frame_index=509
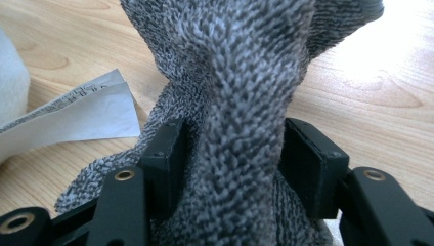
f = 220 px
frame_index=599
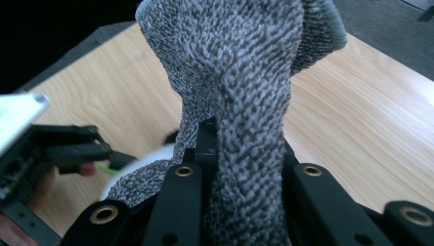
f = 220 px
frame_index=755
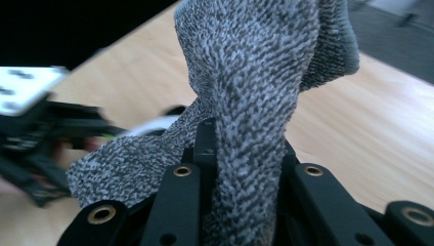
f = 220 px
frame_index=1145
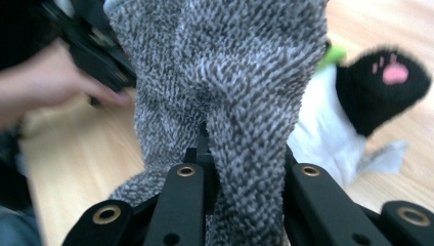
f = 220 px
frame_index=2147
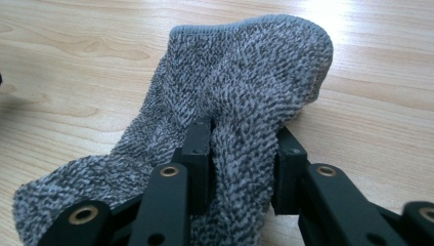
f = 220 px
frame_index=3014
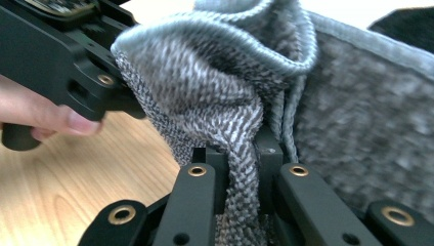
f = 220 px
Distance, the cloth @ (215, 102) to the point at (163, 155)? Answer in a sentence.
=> My estimate is 0.120 m.
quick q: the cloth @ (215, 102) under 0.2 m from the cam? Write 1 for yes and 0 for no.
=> 1
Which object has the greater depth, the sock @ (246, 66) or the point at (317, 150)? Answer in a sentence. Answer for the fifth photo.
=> That would be the point at (317, 150).
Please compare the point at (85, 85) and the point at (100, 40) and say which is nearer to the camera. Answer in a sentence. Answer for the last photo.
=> That would be the point at (85, 85).
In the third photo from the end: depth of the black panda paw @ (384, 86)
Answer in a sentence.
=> The black panda paw @ (384, 86) sits about 0.133 m away.
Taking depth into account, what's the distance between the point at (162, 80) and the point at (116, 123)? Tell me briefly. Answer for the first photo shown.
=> Just about 0.039 m.
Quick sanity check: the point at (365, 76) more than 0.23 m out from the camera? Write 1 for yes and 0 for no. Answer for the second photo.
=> 1
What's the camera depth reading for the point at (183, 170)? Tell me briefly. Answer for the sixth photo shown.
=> Roughly 0.071 m from the viewpoint.
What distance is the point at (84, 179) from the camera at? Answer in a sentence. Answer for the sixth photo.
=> It's about 0.181 m away.
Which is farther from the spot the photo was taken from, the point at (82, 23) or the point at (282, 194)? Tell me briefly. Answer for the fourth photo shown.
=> Probably the point at (82, 23).
